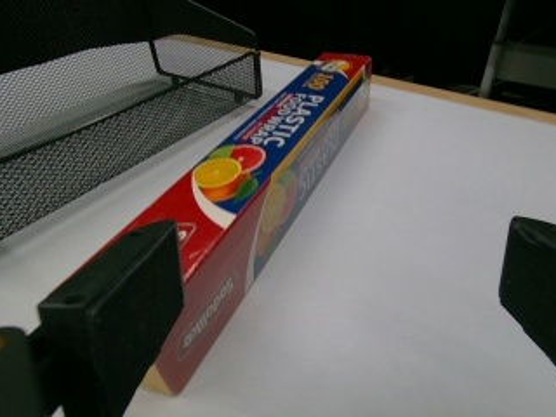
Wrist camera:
Q: How much distance lies between point (343,343) and point (449,398), point to point?
A: 3.2 cm
B: 5.7 cm
A: B
Q: Find the distance between point (377,230) and the camera.
A: 13.1 cm
B: 26.3 cm
A: B
Q: Is point (449,398) in front of point (91,285), as seen from the camera?
A: No
B: Yes
A: A
Q: Quick one: depth of point (311,42)?
A: 334.0 cm
B: 79.0 cm
C: 162.4 cm
A: C
Q: Length of the straight line joining point (247,317) and point (91,285)?
A: 10.7 cm
B: 7.3 cm
C: 15.9 cm
A: C
